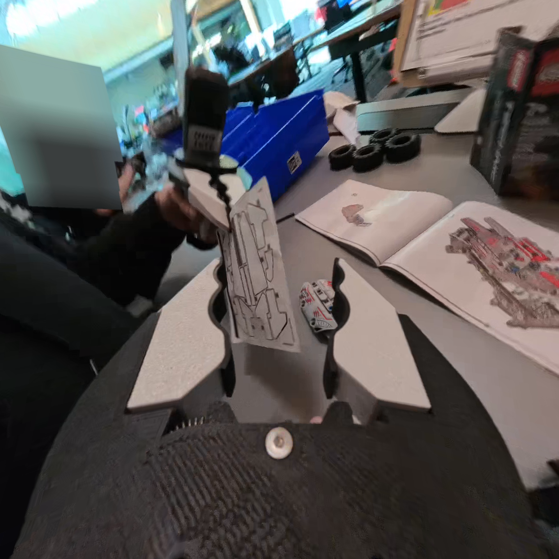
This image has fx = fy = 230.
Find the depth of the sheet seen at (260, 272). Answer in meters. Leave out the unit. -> 0.171
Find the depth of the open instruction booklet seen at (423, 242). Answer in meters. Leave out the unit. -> 0.262
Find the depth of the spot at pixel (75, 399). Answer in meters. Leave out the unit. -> 0.156
